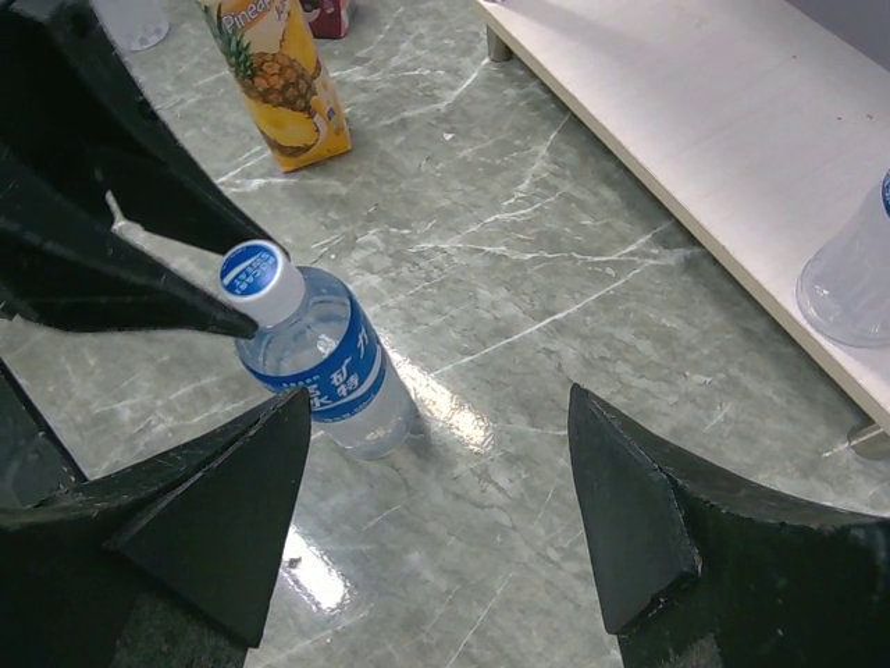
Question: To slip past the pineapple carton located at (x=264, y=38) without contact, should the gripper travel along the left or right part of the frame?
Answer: right

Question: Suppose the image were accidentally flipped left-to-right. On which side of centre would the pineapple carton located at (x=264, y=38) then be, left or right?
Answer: right

